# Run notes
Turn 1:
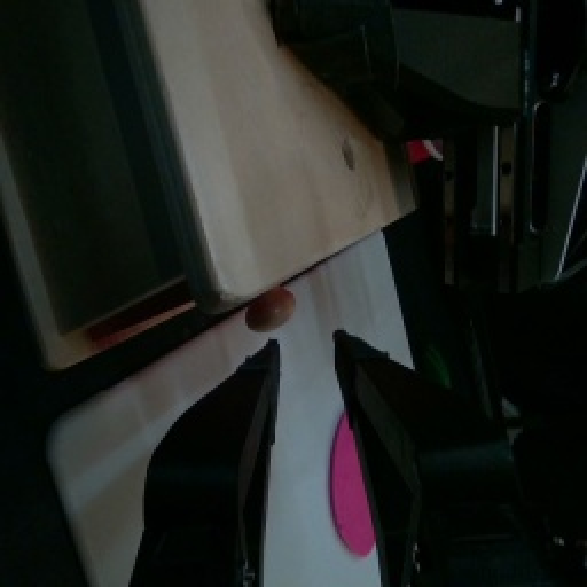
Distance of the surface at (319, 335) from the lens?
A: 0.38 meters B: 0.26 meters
B
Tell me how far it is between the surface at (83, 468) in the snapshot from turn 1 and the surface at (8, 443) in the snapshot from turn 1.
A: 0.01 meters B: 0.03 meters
B
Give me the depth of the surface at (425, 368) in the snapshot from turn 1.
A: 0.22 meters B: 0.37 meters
B
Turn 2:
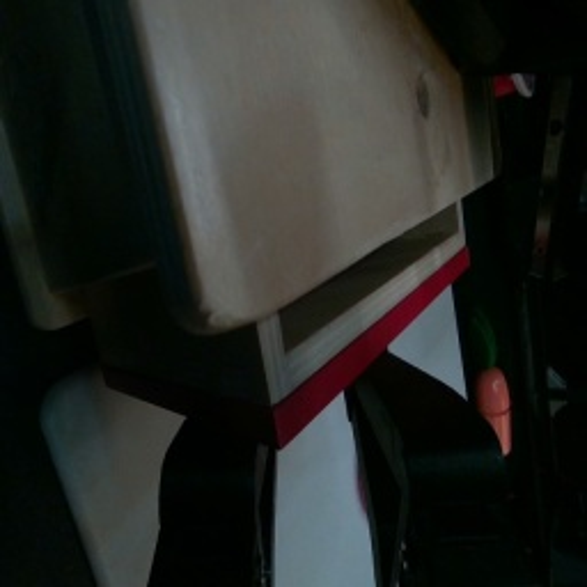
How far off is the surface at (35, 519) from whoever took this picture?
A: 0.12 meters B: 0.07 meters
A
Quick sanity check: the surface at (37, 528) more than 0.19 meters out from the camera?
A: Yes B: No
B
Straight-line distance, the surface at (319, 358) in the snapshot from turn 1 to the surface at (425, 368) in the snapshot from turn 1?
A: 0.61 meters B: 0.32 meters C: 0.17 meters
C
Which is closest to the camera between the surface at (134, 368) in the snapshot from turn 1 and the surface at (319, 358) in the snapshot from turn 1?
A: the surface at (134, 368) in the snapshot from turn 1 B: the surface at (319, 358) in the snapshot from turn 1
A
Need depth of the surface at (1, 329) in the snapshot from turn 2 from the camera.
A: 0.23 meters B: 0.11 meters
B
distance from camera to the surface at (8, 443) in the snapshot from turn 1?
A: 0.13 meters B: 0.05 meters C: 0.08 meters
A
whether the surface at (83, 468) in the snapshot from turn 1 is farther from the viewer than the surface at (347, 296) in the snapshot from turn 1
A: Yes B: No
B
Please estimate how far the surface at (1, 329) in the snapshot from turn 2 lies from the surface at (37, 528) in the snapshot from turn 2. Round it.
0.05 meters
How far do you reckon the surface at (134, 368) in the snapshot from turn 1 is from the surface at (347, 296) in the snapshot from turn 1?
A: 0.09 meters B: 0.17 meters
B
